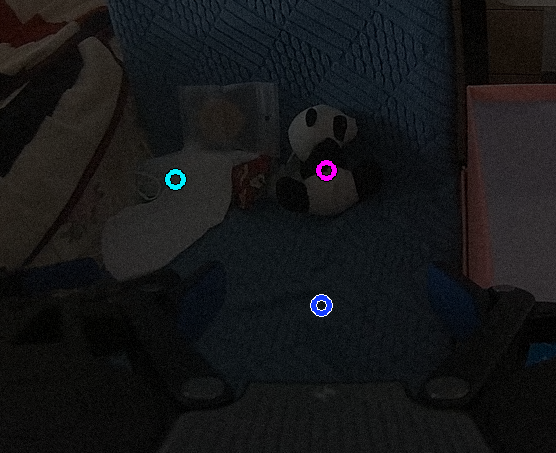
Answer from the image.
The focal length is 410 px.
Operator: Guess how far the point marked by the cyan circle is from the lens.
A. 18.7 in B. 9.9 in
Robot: A.
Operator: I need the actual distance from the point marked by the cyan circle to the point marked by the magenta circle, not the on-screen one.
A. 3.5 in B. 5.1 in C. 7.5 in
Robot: C.
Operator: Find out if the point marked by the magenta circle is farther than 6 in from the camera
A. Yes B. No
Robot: A.
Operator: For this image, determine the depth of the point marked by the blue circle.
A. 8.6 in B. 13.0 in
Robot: B.
